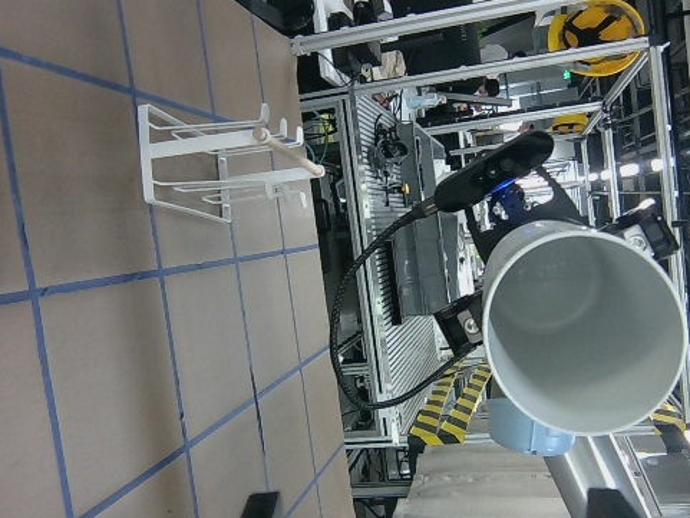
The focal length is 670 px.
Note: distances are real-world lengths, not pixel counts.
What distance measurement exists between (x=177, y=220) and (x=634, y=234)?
0.726m

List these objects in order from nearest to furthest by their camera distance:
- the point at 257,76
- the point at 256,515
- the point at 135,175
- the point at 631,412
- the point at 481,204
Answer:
the point at 256,515 < the point at 631,412 < the point at 481,204 < the point at 135,175 < the point at 257,76

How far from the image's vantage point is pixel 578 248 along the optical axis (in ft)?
1.161

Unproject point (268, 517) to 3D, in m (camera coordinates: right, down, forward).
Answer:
(-0.016, 0.053, 0.137)

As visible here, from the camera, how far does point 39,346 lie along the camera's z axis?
66.7 centimetres

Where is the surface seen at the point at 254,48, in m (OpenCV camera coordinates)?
(-0.174, -0.409, 1.317)

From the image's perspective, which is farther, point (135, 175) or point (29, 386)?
point (135, 175)

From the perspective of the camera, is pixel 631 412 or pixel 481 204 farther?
pixel 481 204

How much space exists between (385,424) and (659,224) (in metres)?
1.927

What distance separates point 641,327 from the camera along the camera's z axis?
32.5 centimetres

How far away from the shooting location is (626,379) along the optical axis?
1.051 ft

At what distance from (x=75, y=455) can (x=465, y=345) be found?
0.506 metres

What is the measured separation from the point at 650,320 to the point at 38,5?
0.691 meters

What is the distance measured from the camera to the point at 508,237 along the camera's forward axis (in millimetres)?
401

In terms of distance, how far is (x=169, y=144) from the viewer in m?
0.873

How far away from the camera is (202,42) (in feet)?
3.614

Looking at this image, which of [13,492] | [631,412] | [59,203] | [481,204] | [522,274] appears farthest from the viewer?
[59,203]

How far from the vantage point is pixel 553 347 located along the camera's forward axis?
1.205ft

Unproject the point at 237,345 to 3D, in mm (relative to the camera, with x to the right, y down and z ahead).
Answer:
(-175, 141, 1093)

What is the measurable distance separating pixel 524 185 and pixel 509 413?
19.6 cm

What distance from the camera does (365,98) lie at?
2226 mm

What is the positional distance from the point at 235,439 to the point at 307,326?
41.6cm

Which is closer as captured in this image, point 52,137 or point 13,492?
point 13,492
